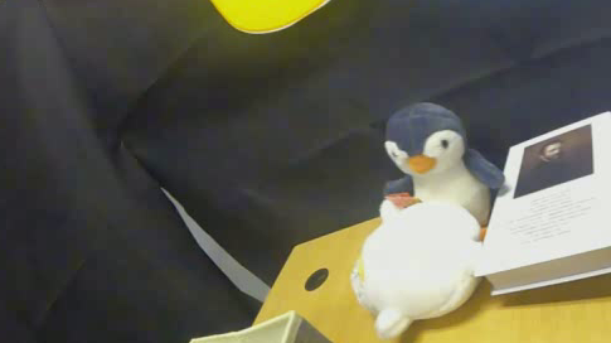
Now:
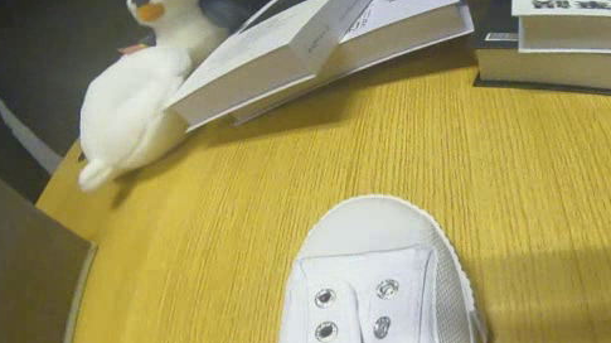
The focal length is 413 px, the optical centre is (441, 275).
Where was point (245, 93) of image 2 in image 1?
[566, 272]
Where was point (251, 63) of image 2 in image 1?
[584, 253]
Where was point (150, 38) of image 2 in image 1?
[404, 183]
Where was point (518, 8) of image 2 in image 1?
out of view
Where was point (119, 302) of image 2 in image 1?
out of view
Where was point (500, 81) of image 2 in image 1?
out of view
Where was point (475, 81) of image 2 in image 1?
out of view
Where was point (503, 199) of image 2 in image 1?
out of view
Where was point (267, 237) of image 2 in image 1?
out of view
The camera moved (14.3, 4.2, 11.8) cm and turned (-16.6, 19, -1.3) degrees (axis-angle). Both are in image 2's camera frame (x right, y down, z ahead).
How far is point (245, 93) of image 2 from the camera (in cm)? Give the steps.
Match in image 1: (566, 272)
Lens distortion: too large to triangulate
Estimated depth ≈ 25.8 cm
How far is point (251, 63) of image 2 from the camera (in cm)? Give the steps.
Match in image 1: (584, 253)
Lens distortion: too large to triangulate
Estimated depth ≈ 23.1 cm
